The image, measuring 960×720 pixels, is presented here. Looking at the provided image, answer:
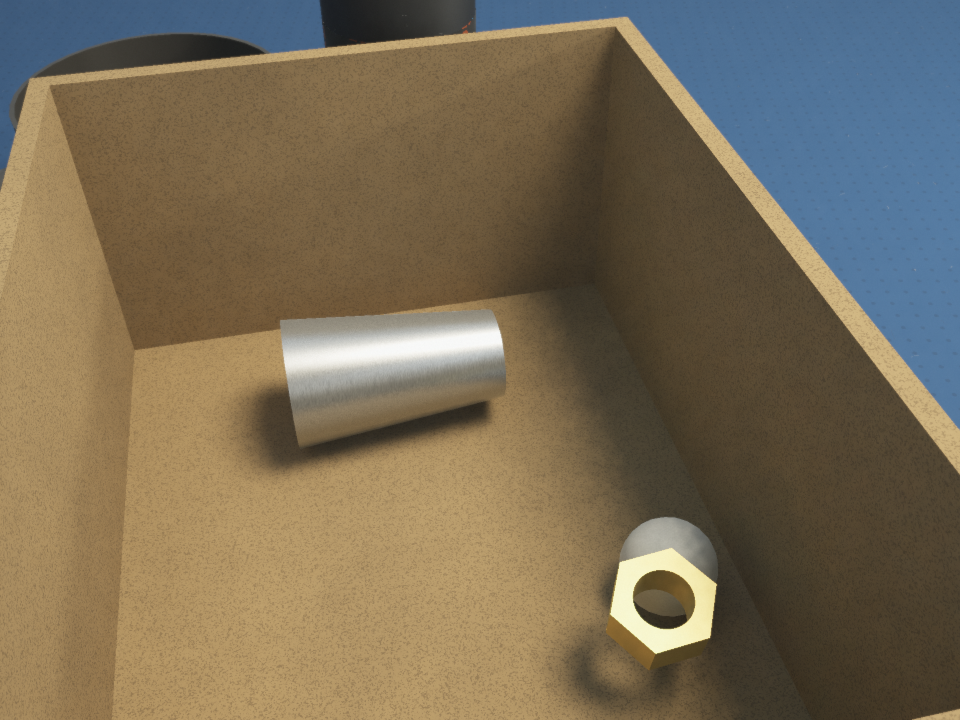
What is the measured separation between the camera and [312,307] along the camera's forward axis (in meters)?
0.592

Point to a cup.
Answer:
(388, 369)

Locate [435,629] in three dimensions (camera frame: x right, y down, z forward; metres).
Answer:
(-0.020, 0.119, 0.442)

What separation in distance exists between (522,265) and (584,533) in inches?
7.46

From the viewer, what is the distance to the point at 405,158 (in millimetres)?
540

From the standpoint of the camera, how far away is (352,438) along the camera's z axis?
52.9 centimetres

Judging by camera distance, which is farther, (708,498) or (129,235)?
(129,235)

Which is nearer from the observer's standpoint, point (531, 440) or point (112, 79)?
point (112, 79)

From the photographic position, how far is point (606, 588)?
0.457 m

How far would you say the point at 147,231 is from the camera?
53.5 centimetres

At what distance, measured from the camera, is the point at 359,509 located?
1.618 ft

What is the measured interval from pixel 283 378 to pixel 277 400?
18mm

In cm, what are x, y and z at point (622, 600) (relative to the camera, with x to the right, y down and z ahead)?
(5.6, 9.4, 39.0)

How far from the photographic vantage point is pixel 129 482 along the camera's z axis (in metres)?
0.508

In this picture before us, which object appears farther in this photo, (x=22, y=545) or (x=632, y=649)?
(x=632, y=649)

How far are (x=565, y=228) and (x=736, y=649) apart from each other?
267 mm

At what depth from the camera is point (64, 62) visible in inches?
26.24

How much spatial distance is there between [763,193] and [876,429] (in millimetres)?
114
